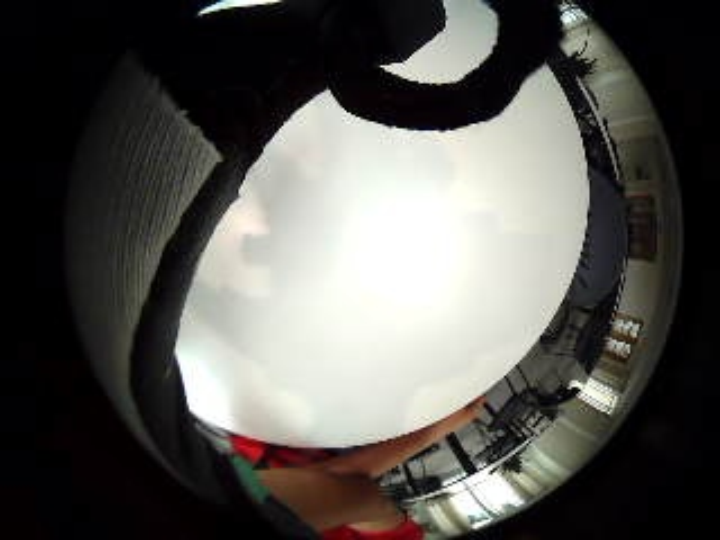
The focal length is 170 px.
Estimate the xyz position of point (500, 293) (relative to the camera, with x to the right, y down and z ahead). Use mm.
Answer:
(79, 20, 82)

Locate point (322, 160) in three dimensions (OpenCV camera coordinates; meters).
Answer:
(-0.018, -0.042, 0.065)

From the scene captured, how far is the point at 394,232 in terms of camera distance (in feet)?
0.231

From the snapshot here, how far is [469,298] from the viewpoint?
0.079 m

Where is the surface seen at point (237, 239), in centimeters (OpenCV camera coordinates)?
(-5.9, -0.9, 6.6)

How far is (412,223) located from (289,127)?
0.075m

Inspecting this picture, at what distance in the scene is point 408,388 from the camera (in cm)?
8.2

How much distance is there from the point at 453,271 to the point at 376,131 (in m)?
0.074

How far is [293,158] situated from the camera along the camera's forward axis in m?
0.064

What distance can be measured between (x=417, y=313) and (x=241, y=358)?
0.099 meters

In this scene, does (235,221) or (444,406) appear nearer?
(235,221)

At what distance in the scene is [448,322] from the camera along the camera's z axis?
79mm

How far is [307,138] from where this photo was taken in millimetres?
64

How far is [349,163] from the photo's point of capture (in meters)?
0.066

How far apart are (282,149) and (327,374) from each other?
0.366ft

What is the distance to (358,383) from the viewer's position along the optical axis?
78mm

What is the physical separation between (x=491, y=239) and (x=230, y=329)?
147 millimetres

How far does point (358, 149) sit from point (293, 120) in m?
0.038

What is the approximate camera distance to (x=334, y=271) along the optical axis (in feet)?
0.231

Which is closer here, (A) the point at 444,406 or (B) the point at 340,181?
(B) the point at 340,181
